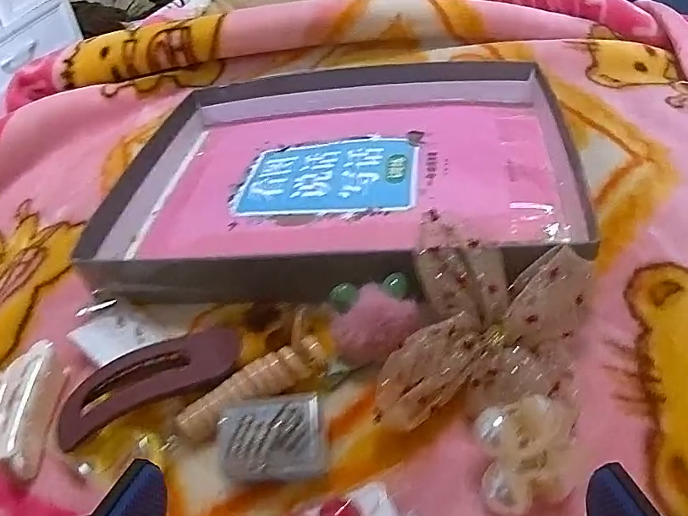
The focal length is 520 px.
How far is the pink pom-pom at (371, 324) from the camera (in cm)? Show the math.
Actual size: about 3.7 cm
Edge pixels: (338, 355), (399, 299)
Apparent size = sqrt((399 - 338)^2 + (355 - 299)^2) = 83 px
Distance from the camera = focal length * actual size / apparent size = 520 * 3.7 / 83 = 23.2 cm
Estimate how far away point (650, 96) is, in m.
0.377
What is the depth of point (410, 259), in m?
0.248
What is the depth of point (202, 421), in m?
0.224
